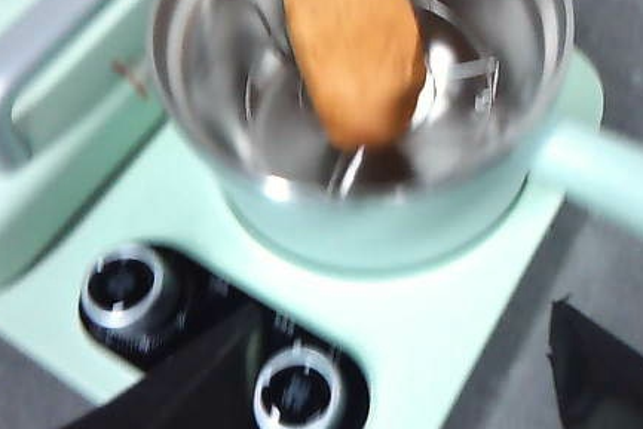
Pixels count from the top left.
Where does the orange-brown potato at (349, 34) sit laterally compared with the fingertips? 20 mm to the left
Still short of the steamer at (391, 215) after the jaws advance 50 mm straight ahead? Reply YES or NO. YES
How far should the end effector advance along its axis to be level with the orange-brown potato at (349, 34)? about 144 mm
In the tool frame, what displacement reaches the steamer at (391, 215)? 4 mm to the left, 26 mm down, 101 mm forward
